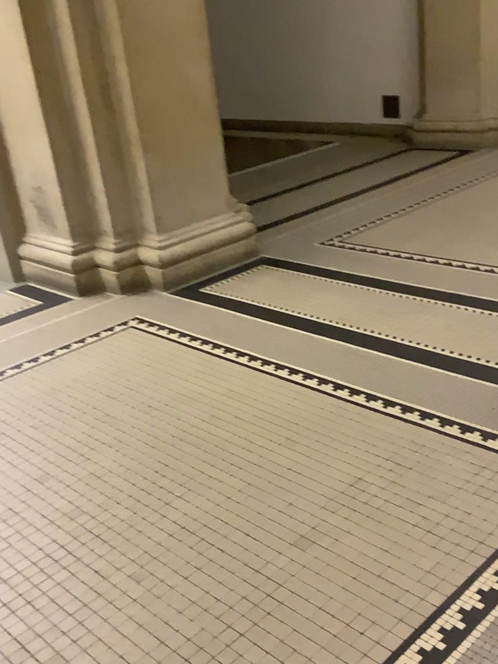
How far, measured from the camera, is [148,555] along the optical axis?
210 cm

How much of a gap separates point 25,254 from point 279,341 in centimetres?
179

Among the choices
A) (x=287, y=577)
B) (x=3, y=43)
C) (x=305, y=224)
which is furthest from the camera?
(x=305, y=224)

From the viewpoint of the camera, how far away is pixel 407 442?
246 centimetres

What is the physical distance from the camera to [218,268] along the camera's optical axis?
4.33 metres

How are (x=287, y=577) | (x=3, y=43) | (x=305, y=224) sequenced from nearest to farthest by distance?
(x=287, y=577)
(x=3, y=43)
(x=305, y=224)

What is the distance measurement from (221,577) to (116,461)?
740 millimetres

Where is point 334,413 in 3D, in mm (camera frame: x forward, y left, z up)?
(2696, -301, -288)

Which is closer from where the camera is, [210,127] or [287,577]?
[287,577]

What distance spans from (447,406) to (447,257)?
162 centimetres

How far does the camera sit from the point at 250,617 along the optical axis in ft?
6.01

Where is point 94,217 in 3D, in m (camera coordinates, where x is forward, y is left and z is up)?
(4.22, 0.83, 0.61)

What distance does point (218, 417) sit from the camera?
9.13 ft

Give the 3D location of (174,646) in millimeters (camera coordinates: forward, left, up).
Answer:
(1774, 172, -728)

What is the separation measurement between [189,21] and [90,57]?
21.0 inches

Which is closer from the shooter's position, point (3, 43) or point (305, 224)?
point (3, 43)

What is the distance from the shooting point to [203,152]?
13.8ft

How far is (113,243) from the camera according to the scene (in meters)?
4.25

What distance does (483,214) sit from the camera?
15.3 ft

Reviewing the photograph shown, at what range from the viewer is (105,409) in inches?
116

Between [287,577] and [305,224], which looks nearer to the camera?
[287,577]

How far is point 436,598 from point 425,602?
0.03 m

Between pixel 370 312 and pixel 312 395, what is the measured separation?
0.83m
